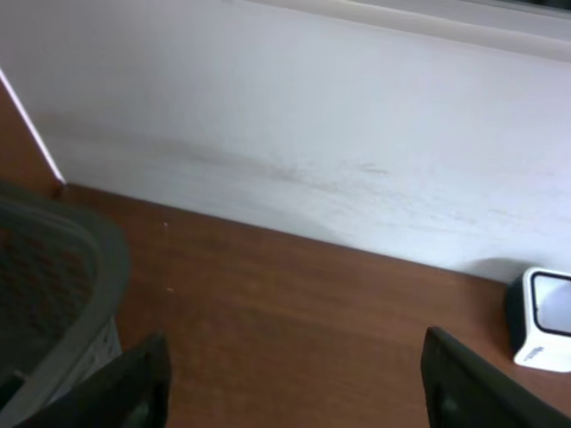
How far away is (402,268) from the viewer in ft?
2.098

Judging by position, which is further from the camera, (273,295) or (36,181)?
(36,181)

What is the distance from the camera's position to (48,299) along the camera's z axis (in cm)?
39.3

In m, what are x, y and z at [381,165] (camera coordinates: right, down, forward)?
(0.132, -0.066, 0.525)

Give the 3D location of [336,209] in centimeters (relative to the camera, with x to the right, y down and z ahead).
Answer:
(8.0, -0.6, 60.6)

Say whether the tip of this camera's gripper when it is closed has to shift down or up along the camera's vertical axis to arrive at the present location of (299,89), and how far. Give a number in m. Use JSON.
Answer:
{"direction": "up", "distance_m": 0.186}

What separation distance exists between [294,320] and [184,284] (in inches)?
6.84

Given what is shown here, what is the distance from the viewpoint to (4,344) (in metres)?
0.466

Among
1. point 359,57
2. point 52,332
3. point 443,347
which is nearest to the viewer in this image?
point 443,347

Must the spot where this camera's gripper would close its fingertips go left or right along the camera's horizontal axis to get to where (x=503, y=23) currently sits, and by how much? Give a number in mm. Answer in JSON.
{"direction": "right", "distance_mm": 207}

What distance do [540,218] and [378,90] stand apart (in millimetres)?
297

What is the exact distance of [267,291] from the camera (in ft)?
1.939

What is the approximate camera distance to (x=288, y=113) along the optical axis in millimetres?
501

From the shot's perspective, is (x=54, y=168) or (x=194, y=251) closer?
(x=194, y=251)

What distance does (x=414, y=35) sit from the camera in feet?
1.296

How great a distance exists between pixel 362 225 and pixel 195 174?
0.915ft

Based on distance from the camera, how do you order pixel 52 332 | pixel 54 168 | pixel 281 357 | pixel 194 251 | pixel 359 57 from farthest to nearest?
pixel 54 168
pixel 194 251
pixel 281 357
pixel 52 332
pixel 359 57

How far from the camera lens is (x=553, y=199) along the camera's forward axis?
1.619ft

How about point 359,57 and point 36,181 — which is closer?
point 359,57

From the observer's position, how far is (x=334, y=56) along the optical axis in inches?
17.04

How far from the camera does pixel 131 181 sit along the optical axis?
2.210 ft

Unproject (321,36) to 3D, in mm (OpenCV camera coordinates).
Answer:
(40, -194, 420)

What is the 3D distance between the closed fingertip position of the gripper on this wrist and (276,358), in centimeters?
45.6

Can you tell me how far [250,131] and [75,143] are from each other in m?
0.310

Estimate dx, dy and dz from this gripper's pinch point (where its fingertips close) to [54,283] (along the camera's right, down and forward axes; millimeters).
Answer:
(-216, 30, 267)

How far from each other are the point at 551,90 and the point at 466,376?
17.47 inches

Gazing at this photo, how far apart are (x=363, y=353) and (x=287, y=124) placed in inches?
13.08
